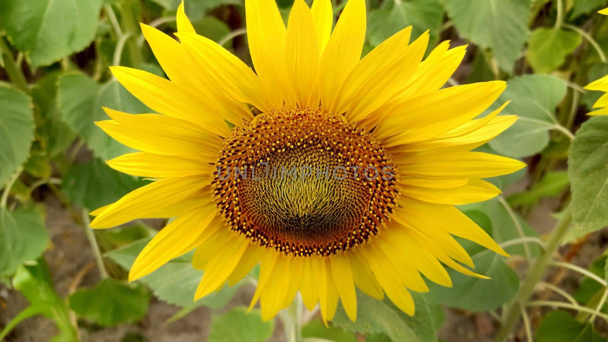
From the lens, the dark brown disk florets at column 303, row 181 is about 299 mm away.
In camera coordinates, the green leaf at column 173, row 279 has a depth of 376 mm.
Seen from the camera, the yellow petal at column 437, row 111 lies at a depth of 272 mm.
